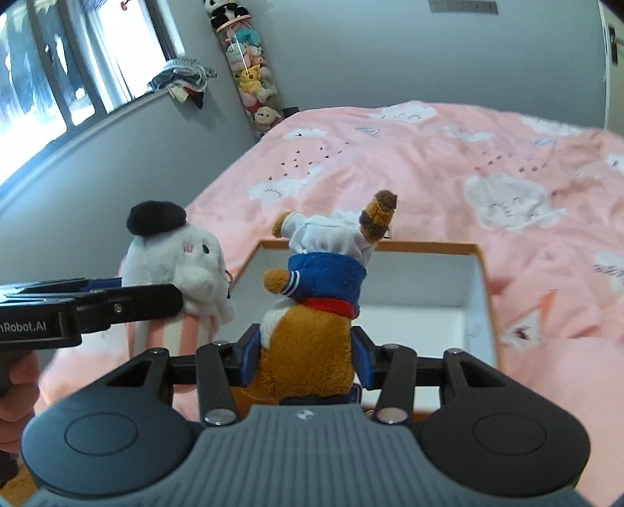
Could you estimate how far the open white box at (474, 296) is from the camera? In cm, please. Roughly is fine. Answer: 31cm
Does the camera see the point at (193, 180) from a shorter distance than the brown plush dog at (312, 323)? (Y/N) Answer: N
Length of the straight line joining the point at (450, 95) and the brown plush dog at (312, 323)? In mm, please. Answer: 1939mm
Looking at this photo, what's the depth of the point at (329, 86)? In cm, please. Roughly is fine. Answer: 177cm
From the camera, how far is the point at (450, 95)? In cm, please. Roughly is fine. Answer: 146cm
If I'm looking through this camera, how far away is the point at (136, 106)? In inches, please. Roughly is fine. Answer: 49in
